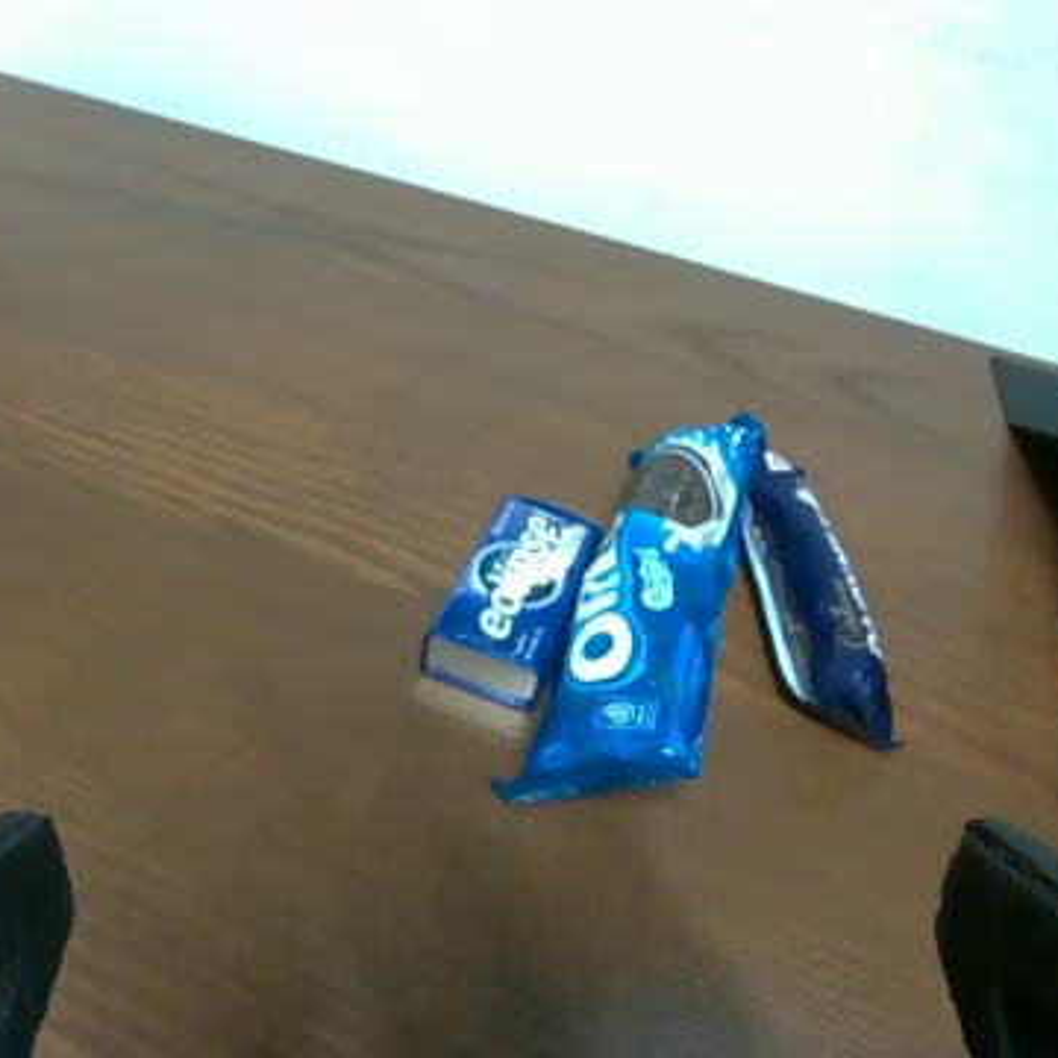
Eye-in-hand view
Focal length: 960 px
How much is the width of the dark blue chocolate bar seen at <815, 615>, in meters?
roughly 0.035 m

